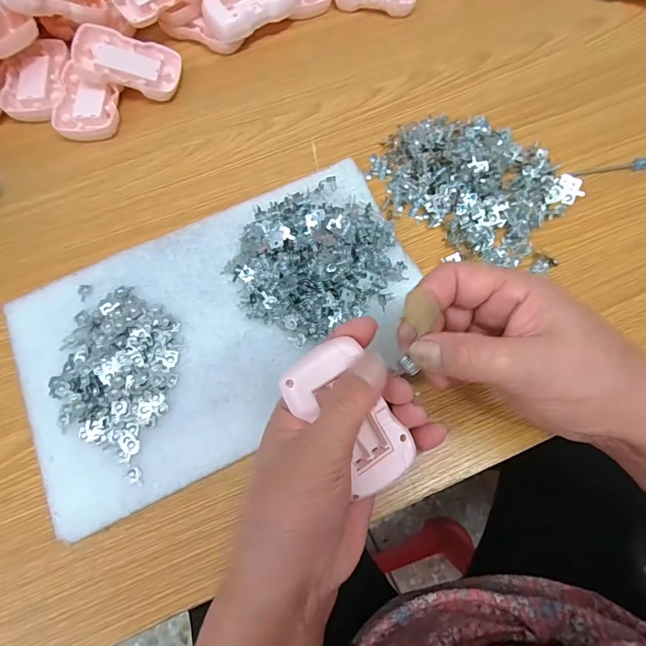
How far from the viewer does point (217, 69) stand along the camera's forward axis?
41.0 centimetres

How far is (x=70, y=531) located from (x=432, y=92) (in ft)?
1.545

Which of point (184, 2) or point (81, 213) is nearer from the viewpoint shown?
point (81, 213)

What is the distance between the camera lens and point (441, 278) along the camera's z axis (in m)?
0.214

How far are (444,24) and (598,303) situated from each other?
33.2 centimetres

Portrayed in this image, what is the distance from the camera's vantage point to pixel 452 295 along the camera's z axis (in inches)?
8.46

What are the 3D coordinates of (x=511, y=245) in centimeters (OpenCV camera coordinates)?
(15.7, -6.5, 34.2)

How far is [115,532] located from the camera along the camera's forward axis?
27.4 cm

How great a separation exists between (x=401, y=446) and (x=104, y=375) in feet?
0.698

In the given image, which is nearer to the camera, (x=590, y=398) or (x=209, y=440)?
(x=590, y=398)

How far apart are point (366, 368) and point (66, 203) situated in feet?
1.040

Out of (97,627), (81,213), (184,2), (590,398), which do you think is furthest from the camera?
(184,2)

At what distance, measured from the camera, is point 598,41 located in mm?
426

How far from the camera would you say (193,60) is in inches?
16.20

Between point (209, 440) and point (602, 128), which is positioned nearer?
point (209, 440)

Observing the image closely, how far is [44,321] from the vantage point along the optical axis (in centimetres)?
31.1

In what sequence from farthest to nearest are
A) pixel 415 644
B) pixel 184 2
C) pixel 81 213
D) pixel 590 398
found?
pixel 184 2 → pixel 81 213 → pixel 415 644 → pixel 590 398

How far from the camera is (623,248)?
34.6 centimetres

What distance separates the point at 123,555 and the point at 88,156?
0.332 m

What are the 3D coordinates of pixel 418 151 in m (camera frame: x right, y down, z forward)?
(0.084, -0.152, 0.362)

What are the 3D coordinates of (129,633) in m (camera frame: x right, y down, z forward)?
(-0.121, 0.194, 0.257)

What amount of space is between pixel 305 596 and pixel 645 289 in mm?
341

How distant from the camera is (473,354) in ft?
0.643
